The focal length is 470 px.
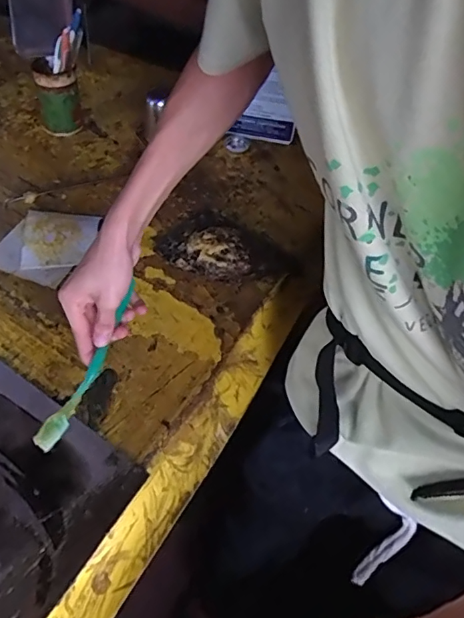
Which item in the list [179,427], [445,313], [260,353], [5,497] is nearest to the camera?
[445,313]

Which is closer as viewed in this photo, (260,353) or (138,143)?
(260,353)

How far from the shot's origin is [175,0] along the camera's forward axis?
1.496 metres

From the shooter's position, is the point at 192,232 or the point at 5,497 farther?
the point at 192,232

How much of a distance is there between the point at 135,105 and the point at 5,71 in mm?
344

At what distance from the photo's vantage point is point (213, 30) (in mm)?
321

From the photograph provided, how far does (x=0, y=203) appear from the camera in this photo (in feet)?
2.291

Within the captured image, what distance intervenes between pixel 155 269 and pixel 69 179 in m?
0.254

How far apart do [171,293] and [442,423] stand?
340 mm

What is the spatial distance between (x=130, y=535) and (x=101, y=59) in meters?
0.976

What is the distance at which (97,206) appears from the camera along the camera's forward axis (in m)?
0.715

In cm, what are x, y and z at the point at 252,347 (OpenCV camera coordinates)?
(2.4, 4.4, 60.5)

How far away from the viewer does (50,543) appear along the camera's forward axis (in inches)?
17.20

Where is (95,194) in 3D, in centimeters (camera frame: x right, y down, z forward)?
(-21.9, -18.5, 72.8)

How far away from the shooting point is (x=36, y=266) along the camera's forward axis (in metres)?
0.626

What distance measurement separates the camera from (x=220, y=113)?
1.413 ft

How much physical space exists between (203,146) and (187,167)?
0.083 ft

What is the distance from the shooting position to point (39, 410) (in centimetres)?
50.7

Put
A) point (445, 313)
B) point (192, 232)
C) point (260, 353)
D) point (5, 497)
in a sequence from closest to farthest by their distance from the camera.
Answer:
point (445, 313) → point (5, 497) → point (260, 353) → point (192, 232)

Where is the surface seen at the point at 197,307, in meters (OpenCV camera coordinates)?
(-0.046, -0.006, 0.613)

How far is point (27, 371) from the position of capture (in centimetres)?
53.5

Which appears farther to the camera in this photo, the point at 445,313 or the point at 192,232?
the point at 192,232

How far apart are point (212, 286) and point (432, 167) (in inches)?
16.94
